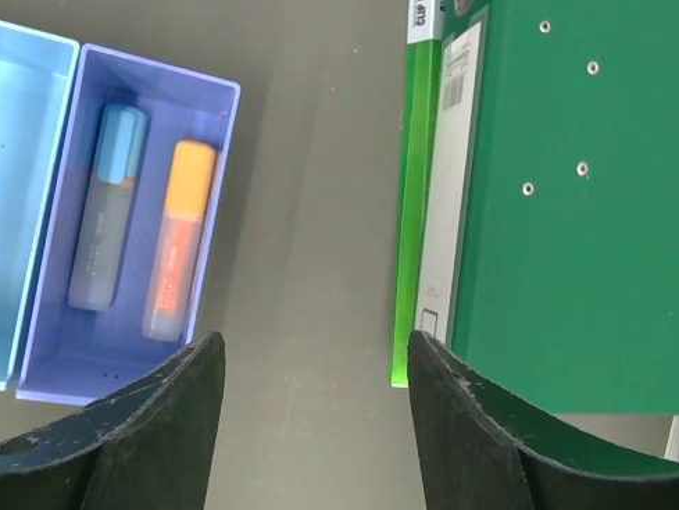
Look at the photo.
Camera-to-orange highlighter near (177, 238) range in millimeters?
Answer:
Roughly 318 mm
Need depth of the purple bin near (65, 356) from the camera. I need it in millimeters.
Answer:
Roughly 320 mm
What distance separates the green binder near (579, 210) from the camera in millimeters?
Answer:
Roughly 289 mm
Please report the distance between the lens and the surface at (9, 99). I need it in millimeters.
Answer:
Roughly 311 mm
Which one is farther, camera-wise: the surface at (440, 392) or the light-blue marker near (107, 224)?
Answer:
The light-blue marker near (107, 224)
